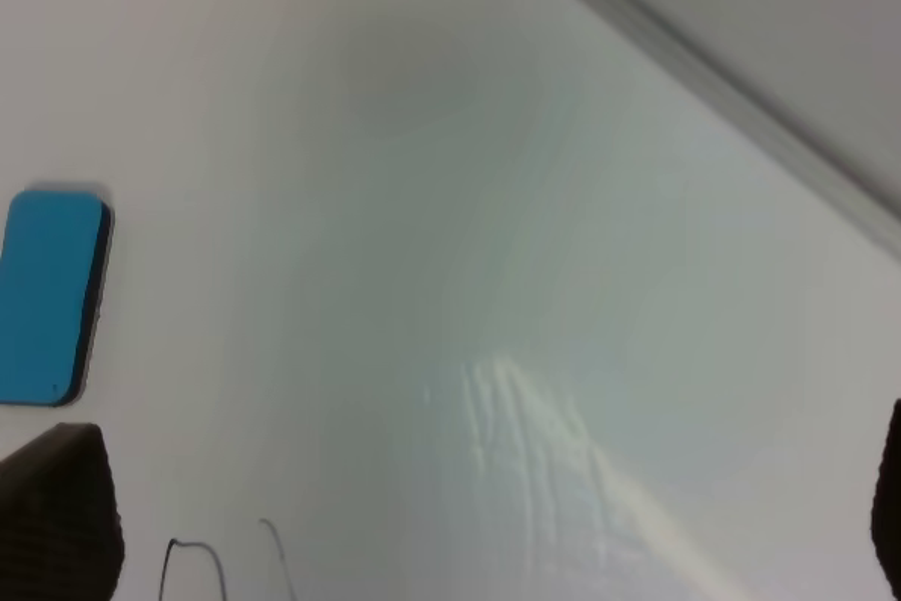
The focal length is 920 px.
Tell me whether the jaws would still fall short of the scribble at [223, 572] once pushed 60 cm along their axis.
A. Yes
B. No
B
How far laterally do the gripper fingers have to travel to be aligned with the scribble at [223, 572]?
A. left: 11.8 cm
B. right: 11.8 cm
A
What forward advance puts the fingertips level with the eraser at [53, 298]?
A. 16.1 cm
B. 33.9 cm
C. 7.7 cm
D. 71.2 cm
B
